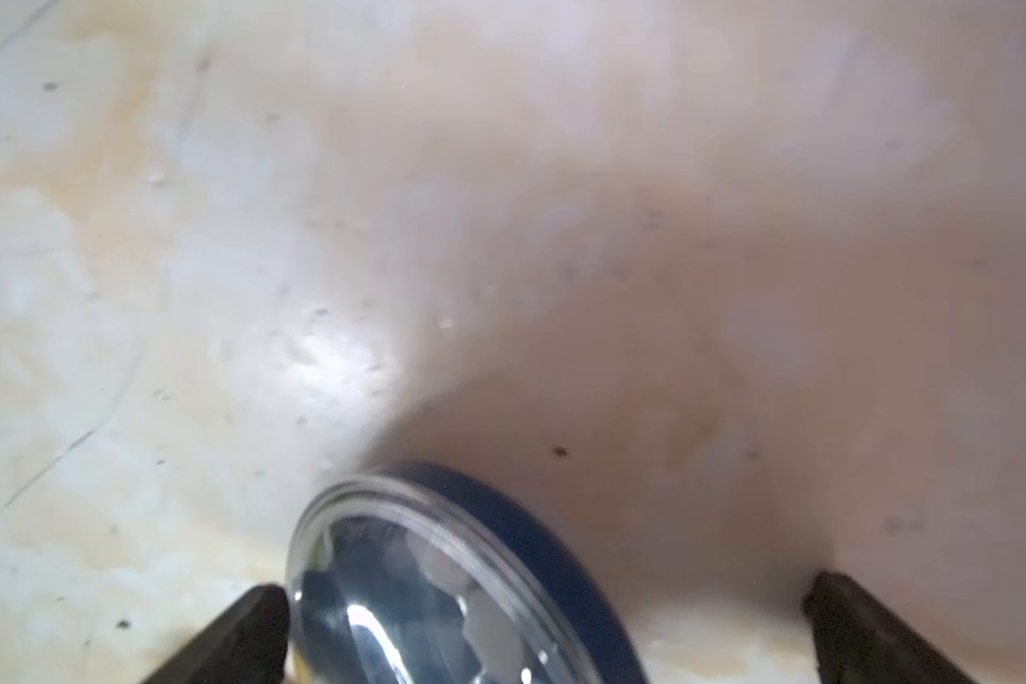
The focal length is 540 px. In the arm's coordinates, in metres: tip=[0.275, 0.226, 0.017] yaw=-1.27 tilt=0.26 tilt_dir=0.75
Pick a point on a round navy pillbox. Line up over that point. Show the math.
Round navy pillbox: at (478, 641)
Where the gripper would land: (546, 629)
Error right in the image ≈ -0.010 m
Error up in the image ≈ 0.005 m (as if seen from straight overhead; perspective puts the point's pixel below the landing spot)
Image right, in the arm's axes = (cos(yaw), sin(yaw)) = (cos(-1.27), sin(-1.27)) = (0.296, -0.955)
Image up, in the arm's axes = (-sin(yaw), cos(yaw)) = (0.955, 0.296)
Move = error right · image right + error up · image up = -0.010 · (0.296, -0.955) + 0.005 · (0.955, 0.296) = (0.002, 0.011) m
Goal = tip + move = (0.275, 0.226) + (0.002, 0.011) = (0.277, 0.237) m
Distance to move = √(0.002² + 0.011²) = 0.011 m
Lined up to begin with (within 0.02 m)? 0.011 < 0.02, so yes
